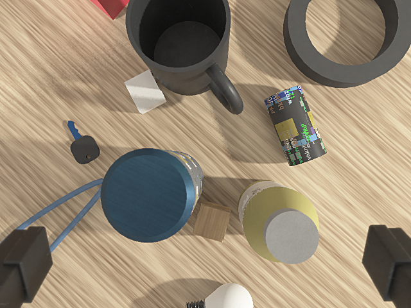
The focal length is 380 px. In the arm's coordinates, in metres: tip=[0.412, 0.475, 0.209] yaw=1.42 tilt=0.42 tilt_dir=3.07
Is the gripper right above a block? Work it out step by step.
Block: at (212, 221)
Where the gripper would land: (214, 189)
Gap right in the picture ≈ -0.001 m
Gap up in the picture ≈ -0.023 m
Picture right, in the arm's axes = (cos(yaw), sin(yaw)) = (cos(1.42), sin(1.42)) = (0.150, 0.989)
Picture up, in the arm's axes = (-sin(yaw), cos(yaw)) = (-0.989, 0.150)
Move = gap right · picture right + gap up · picture up = -0.001 · (0.150, 0.989) + (-0.023) · (-0.989, 0.150) = (0.023, -0.004) m
New position = tip + move = (0.412, 0.475) + (0.023, -0.004) = (0.435, 0.471) m
Length of the move = √(0.023² + (-0.004)²) = 0.023 m
Lined up (within 0.02 m)? 0.023 ≥ 0.02, so no
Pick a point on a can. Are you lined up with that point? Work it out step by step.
Can: at (151, 193)
Where the gripper would land: (214, 189)
Gap right in the picture ≈ -0.033 m
Gap up in the picture ≈ 0.010 m
Picture right, in the arm's axes = (cos(yaw), sin(yaw)) = (cos(1.42), sin(1.42)) = (0.150, 0.989)
Picture up, in the arm's axes = (-sin(yaw), cos(yaw)) = (-0.989, 0.150)
Move = gap right · picture right + gap up · picture up = -0.033 · (0.150, 0.989) + 0.010 · (-0.989, 0.150) = (-0.015, -0.031) m
New position = tip + move = (0.412, 0.475) + (-0.015, -0.031) = (0.397, 0.444) m
Length of the move = √((-0.015)² + (-0.031)²) = 0.034 m
Lined up (within 0.02 m)? 0.034 ≥ 0.02, so no
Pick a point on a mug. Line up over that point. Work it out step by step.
Mug: at (185, 45)
Where the gripper would land: (214, 189)
Gap right in the picture ≈ -0.026 m
Gap up in the picture ≈ 0.129 m
Picture right, in the arm's axes = (cos(yaw), sin(yaw)) = (cos(1.42), sin(1.42)) = (0.150, 0.989)
Picture up, in the arm's axes = (-sin(yaw), cos(yaw)) = (-0.989, 0.150)
Move = gap right · picture right + gap up · picture up = -0.026 · (0.150, 0.989) + 0.129 · (-0.989, 0.150) = (-0.131, -0.006) m
New position = tip + move = (0.412, 0.475) + (-0.131, -0.006) = (0.281, 0.469) m
Length of the move = √((-0.131)² + (-0.006)²) = 0.131 m
Lined up to begin with (within 0.02 m)? 0.131 ≥ 0.02, so no
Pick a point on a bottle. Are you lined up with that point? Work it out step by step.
Bottle: at (278, 222)
Where the gripper would land: (214, 189)
Gap right in the picture ≈ 0.038 m
Gap up in the picture ≈ -0.007 m
Picture right, in the arm's axes = (cos(yaw), sin(yaw)) = (cos(1.42), sin(1.42)) = (0.150, 0.989)
Picture up, in the arm's axes = (-sin(yaw), cos(yaw)) = (-0.989, 0.150)
Move = gap right · picture right + gap up · picture up = 0.038 · (0.150, 0.989) + (-0.007) · (-0.989, 0.150) = (0.013, 0.037) m
New position = tip + move = (0.412, 0.475) + (0.013, 0.037) = (0.425, 0.512) m
Length of the move = √(0.013² + 0.037²) = 0.039 m
Lined up (within 0.02 m)? 0.039 ≥ 0.02, so no
